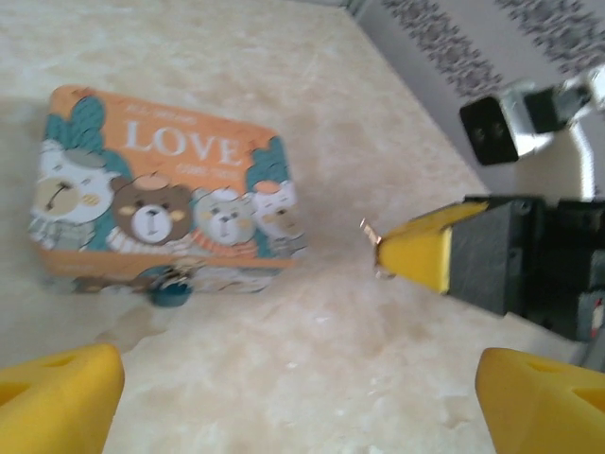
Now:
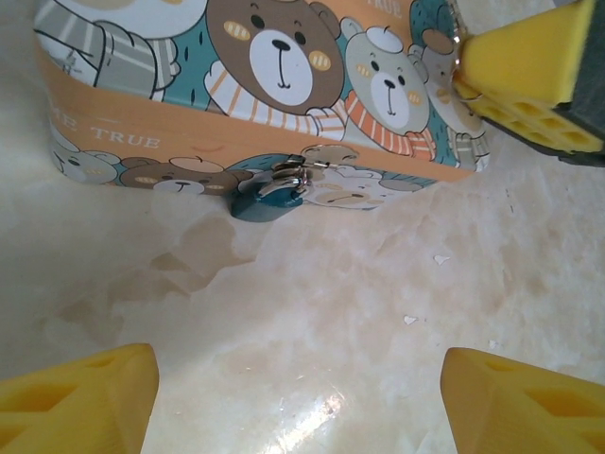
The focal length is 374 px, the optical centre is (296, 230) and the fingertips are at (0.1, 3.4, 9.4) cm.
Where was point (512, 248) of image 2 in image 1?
[392, 306]
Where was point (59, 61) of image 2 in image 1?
[36, 242]
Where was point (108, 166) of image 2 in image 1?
[69, 283]
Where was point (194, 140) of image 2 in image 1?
[108, 265]
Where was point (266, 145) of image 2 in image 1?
[147, 263]
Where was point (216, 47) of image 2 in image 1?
[115, 220]
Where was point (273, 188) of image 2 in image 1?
[167, 284]
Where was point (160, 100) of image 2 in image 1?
[82, 250]
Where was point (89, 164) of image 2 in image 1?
[59, 283]
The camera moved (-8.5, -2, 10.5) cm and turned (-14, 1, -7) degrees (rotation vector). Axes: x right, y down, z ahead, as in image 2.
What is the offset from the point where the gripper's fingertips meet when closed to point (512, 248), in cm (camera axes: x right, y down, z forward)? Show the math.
Match in image 1: (392, 306)
Lens distortion: small
Without the rotation = (392, 306) rotated by (14, -1, 7) degrees = (379, 224)
Disparity in x = 379 − 512 = -133 px
Pixels from centre = 379 − 296 = 83 px
Depth = (focal length × move right − pixels from centre × move ahead) / disparity = (374 × (-8.5) − 83 × 10.5) / (-133) = (-3179 − 871.5) / (-133) = -4050.5 / (-133) = 30.5 cm
Right of the camera ≈ 17.9 cm
Down from the camera ≈ 1.5 cm
Offset = (right, down, depth) − fingertips = (17.9, 1.5, 30.5) − (0.1, 3.4, 9.4) = (17.8, -1.9, 21.1) cm
Would the fingertips close on that exact spot? no
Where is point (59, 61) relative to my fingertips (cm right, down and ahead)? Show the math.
Match in image 1: (36, 242)
Lens distortion: small
Without the rotation = (36, 242) rotated by (14, -1, 7) degrees = (23, 115)
Disparity in y = 115 − 61 = 54 px
Pixels from centre = 115 − 230 = -115 px
Depth = (focal length × move down − pixels from centre × move ahead) / disparity = (374 × (-2) − (-115) × 10.5) / 54 = (-748 − (-1207.5)) / 54 = 459.5 / 54 = 8.5 cm
Right of the camera = (x − centre x) × depth / focal length = (59 − 296) × 8.5 / 374 = -5.4 cm
Down from the camera = (y − centre y) × depth / focal length = (61 − 230) × 8.5 / 374 = -3.8 cm
Offset = (right, down, depth) − fingertips = (-5.4, -3.8, 8.5) − (0.1, 3.4, 9.4) = (-5.5, -7.2, -0.9) cm
Would the fingertips close on that exact spot? no
